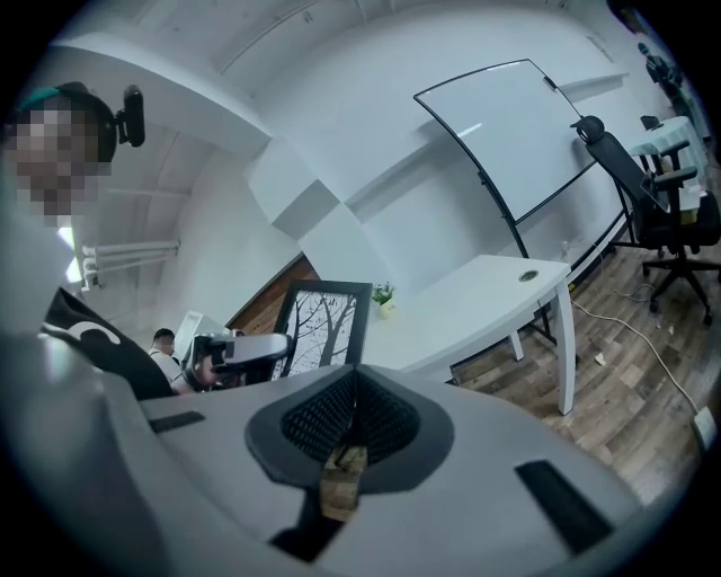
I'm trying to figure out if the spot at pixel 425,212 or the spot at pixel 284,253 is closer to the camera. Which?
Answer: The spot at pixel 425,212.
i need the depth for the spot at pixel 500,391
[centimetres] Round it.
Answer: ~76cm.
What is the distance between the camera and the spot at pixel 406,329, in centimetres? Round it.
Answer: ~64cm.
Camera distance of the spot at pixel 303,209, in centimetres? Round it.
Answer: ~95cm.
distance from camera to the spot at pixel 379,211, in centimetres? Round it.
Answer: ~112cm.
